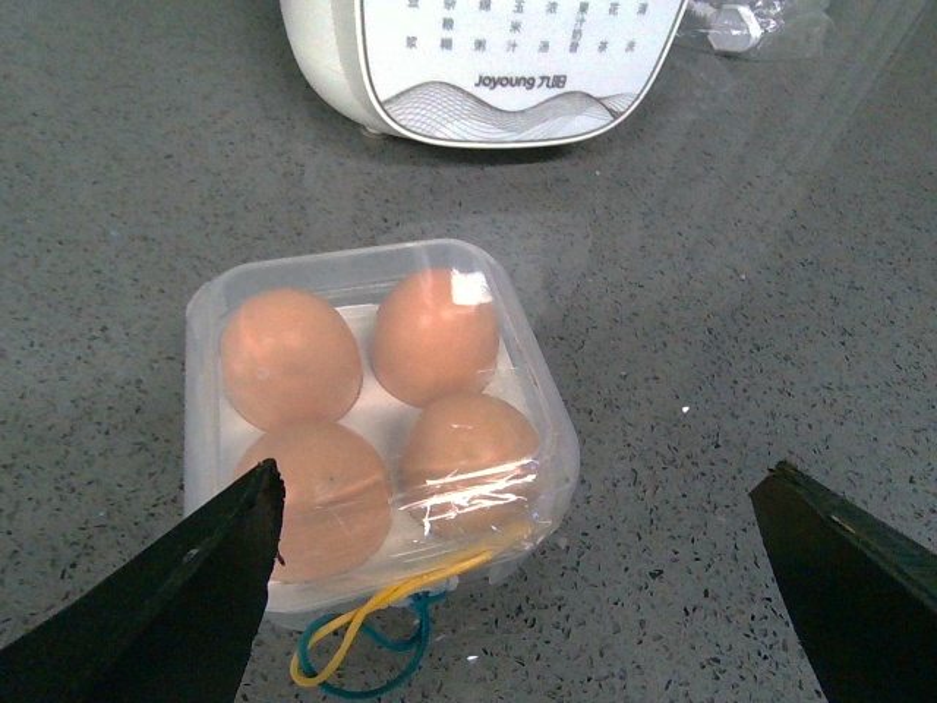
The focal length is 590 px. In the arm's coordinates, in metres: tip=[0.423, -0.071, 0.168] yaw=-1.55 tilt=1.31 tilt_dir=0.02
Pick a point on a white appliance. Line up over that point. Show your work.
White appliance: pixel (495, 73)
Where the gripper would land: (478, 667)
Error right in the image ≈ 0.002 m
Error up in the image ≈ 0.226 m
Image right, in the arm's axes = (cos(yaw), sin(yaw)) = (cos(-1.55), sin(-1.55)) = (0.021, -1.000)
Image up, in the arm's axes = (-sin(yaw), cos(yaw)) = (1.000, 0.021)
Move = error right × image right + error up × image up = 0.002 × (0.021, -1.000) + 0.226 × (1.000, 0.021) = (0.226, 0.003) m
New position = tip + move = (0.423, -0.071) + (0.226, 0.003) = (0.649, -0.068) m
Length of the move = √(0.226² + 0.003²) = 0.226 m
Lined up before moving (within 0.02 m)? 0.226 ≥ 0.02, so no
